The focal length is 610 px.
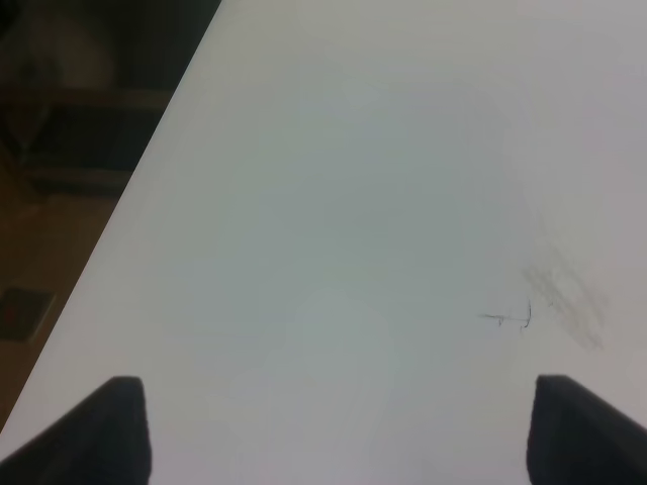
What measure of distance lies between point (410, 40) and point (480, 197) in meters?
0.19

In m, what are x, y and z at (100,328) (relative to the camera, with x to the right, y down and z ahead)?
(-0.151, 0.054, 0.409)

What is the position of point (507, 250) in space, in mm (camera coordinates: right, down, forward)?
(122, 2, 420)

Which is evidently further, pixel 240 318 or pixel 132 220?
pixel 132 220

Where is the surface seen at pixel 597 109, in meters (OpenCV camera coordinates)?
(0.213, -0.109, 0.490)

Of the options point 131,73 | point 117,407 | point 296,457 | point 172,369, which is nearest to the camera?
point 117,407

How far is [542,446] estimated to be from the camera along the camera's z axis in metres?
0.12

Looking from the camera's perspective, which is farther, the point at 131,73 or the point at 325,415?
the point at 131,73

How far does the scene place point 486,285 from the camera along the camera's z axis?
1.330 feet

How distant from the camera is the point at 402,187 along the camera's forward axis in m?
0.46

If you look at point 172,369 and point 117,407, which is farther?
point 172,369

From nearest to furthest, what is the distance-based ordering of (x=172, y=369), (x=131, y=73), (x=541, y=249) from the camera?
1. (x=172, y=369)
2. (x=541, y=249)
3. (x=131, y=73)

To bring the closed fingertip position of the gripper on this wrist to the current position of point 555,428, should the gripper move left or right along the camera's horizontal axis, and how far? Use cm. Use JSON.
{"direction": "right", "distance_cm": 3.7}

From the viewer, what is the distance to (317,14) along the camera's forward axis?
59.2 cm

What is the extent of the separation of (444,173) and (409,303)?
0.12 metres

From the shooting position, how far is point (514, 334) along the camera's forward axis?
38.4 cm

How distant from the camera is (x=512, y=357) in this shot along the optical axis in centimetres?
37.6

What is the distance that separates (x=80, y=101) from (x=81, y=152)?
0.21 metres

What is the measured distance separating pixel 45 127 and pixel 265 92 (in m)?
1.45

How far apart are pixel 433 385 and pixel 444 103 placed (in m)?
0.25

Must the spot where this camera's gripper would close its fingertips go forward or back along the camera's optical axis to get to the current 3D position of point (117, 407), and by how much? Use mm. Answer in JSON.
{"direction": "back", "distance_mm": 19}

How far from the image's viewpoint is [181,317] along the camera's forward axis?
409 millimetres

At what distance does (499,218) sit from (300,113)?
18.8cm

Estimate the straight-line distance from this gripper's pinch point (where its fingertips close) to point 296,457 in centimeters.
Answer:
24.5

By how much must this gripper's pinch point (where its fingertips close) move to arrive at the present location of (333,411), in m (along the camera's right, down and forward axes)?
(-0.001, 0.068, 0.241)

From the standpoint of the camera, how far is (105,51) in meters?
1.93

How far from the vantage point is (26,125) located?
5.812 ft
